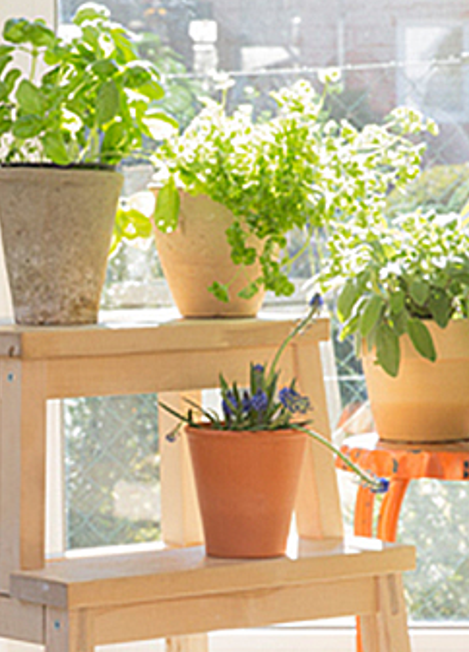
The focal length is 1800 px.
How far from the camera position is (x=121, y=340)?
249cm

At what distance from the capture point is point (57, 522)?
3.18 metres

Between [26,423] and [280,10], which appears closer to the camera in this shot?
[26,423]

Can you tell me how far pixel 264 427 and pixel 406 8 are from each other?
0.96 m

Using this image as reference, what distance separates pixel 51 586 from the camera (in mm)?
2385

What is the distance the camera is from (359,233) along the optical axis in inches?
107

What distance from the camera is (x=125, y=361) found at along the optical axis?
2.52m

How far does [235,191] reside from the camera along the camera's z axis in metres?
2.58

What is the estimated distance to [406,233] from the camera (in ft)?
9.16

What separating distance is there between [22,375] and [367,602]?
604mm

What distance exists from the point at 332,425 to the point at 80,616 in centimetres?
92

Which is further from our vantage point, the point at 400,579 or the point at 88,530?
the point at 88,530

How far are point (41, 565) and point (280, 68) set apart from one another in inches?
43.0

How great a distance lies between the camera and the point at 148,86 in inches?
99.3

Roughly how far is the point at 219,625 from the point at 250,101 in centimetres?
106

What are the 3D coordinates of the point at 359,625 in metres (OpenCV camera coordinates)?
(0.19, 0.45, 2.66)

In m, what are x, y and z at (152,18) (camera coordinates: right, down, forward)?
(-0.14, -0.53, 3.19)

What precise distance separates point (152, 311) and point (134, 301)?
315mm

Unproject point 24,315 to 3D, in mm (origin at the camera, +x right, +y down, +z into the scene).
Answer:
(-294, -14, 2545)

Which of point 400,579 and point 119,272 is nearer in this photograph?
point 400,579

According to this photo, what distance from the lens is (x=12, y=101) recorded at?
8.55ft
